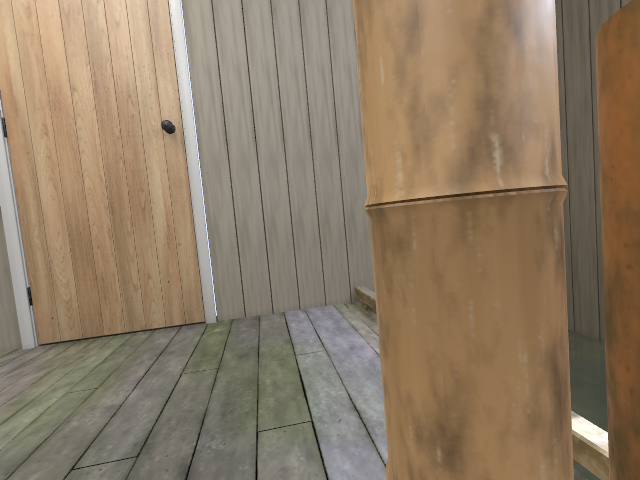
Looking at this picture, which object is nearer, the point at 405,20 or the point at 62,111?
the point at 405,20

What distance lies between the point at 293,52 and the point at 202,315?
149.0cm

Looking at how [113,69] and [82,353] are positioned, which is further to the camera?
[113,69]

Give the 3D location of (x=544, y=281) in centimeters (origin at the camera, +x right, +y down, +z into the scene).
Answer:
(11.6, 2.1, 16.4)

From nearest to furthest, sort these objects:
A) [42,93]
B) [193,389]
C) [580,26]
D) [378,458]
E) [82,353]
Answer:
[378,458]
[193,389]
[82,353]
[42,93]
[580,26]

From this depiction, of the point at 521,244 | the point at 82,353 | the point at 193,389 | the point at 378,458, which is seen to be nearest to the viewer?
the point at 521,244

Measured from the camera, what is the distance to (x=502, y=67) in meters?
0.153

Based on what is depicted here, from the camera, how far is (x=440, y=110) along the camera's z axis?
0.528 feet

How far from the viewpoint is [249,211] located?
171.1cm

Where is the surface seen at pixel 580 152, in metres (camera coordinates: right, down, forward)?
(1.480, -0.497, 1.807)

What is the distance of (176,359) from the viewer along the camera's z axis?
1.244 m

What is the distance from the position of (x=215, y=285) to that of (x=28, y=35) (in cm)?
145.7

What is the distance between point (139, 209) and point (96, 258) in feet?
1.043

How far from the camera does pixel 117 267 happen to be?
1602 mm

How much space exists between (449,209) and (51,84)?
203.5 cm

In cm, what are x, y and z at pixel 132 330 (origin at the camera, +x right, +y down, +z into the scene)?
(-96.0, 46.3, 162.9)

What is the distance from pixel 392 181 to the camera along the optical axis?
0.183 m

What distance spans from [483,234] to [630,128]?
161 millimetres

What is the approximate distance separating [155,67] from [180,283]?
43.12 inches

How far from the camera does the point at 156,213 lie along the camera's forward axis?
1.623m

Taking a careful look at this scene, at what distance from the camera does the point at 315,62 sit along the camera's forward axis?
173.7cm

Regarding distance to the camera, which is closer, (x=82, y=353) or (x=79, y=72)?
(x=82, y=353)

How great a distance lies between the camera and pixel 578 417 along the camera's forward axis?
1.911 feet
